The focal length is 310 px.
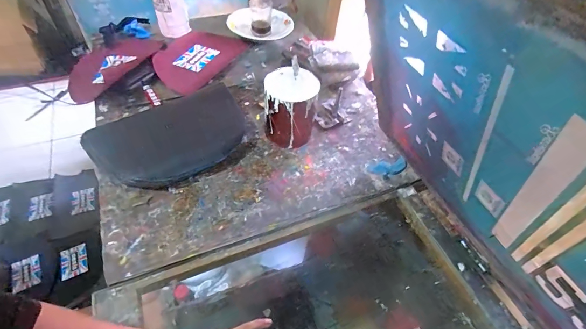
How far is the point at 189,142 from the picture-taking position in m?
0.673

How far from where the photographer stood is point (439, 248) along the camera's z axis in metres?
0.585

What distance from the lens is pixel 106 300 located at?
469 millimetres

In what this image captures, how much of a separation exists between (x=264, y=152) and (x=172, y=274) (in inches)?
11.93

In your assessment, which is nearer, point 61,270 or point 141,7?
point 61,270

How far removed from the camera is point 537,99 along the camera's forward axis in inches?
9.48

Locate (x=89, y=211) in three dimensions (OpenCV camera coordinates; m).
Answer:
(-0.856, 0.196, 1.314)

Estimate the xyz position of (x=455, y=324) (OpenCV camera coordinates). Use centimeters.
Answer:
(25.5, 25.1, 48.8)

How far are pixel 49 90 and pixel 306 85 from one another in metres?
1.962

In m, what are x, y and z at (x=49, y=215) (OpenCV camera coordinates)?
(-1.024, 0.214, 1.315)

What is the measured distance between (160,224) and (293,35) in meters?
0.681

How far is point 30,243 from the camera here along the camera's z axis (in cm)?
121.8

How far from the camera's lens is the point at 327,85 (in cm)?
83.5

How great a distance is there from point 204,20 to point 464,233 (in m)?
0.967

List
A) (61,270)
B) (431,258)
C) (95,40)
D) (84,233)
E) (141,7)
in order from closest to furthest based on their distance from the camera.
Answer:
(431,258), (95,40), (61,270), (84,233), (141,7)

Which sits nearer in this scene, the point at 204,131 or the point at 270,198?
the point at 270,198

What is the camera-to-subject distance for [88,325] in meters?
0.375

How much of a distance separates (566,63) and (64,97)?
2305 mm

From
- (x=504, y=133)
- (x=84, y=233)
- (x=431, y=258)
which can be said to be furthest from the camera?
(x=84, y=233)

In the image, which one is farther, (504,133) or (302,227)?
(302,227)

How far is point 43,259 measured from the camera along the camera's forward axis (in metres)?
1.196

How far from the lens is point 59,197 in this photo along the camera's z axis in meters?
1.364

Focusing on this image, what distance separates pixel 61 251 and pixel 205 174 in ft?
3.181
